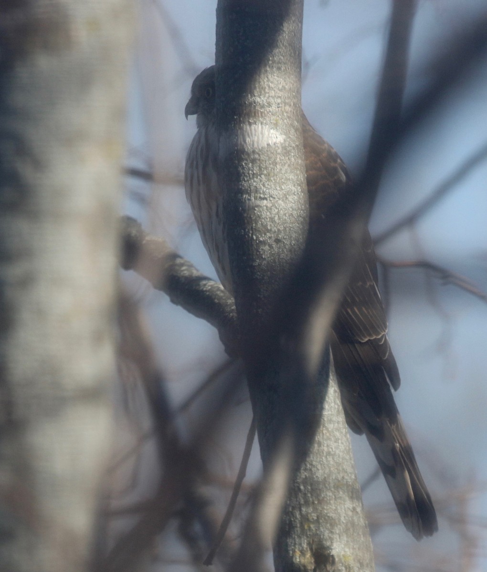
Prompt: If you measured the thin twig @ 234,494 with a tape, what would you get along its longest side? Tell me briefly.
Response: I'd guess 130 mm.

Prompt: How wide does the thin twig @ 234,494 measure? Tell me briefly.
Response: roughly 5 mm

